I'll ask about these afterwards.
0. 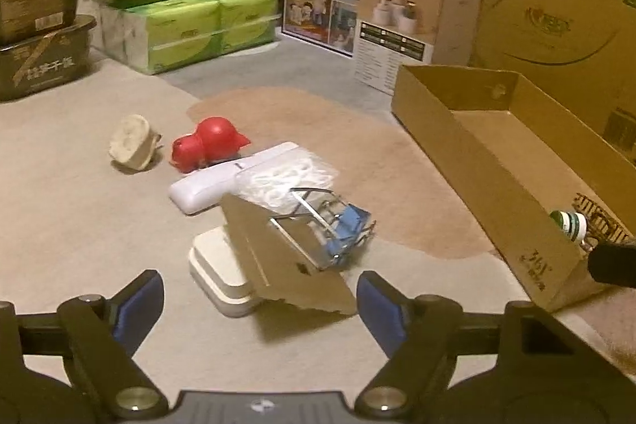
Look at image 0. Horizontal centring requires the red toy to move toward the right.
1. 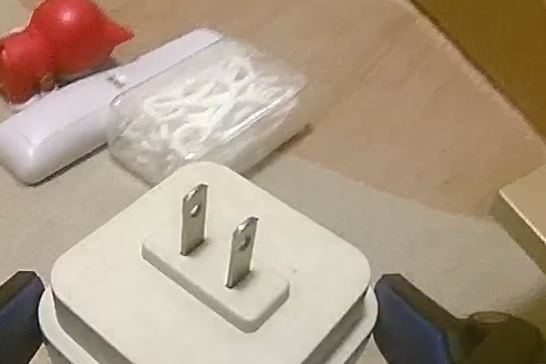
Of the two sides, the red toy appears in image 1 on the left.
